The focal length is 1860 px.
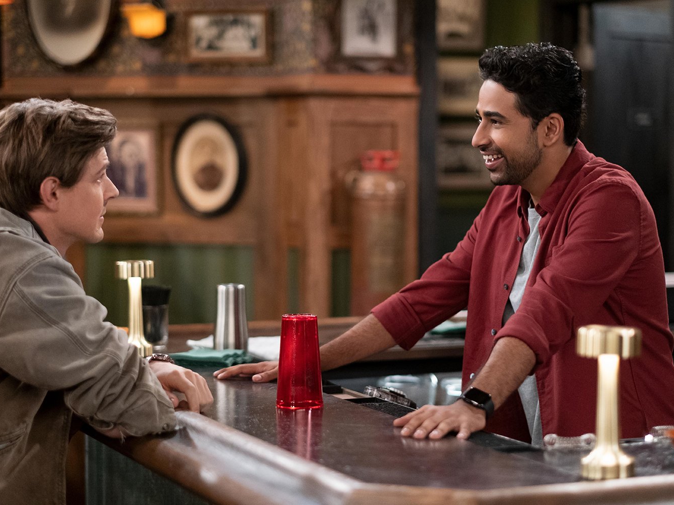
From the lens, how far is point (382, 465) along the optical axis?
3.02m

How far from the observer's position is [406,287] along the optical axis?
5163mm

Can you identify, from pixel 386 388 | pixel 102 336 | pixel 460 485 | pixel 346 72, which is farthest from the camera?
pixel 346 72

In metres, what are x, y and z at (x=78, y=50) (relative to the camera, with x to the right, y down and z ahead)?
(-1.87, -1.46, 13.47)

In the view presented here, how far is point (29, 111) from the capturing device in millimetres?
3620

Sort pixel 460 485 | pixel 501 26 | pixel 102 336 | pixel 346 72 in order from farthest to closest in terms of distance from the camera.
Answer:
pixel 501 26, pixel 346 72, pixel 102 336, pixel 460 485

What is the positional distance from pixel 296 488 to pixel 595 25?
10100 millimetres

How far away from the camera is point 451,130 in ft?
50.4

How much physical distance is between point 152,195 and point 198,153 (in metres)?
0.51

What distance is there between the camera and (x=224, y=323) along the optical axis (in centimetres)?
534

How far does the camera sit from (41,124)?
3593 millimetres

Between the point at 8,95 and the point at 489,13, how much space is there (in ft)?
14.1

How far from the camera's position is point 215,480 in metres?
3.16

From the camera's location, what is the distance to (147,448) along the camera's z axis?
11.7 feet

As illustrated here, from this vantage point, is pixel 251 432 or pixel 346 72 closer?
pixel 251 432

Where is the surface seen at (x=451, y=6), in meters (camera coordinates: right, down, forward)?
(0.93, -2.01, 15.17)

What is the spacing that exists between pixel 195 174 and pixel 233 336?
826 cm

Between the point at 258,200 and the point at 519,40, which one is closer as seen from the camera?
the point at 258,200

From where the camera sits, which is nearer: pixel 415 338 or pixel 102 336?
pixel 102 336

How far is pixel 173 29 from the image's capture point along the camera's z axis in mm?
13306

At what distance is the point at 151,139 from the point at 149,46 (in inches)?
27.0

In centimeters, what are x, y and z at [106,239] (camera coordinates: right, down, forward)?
(-168, -10, 1359)

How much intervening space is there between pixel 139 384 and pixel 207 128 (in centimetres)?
992
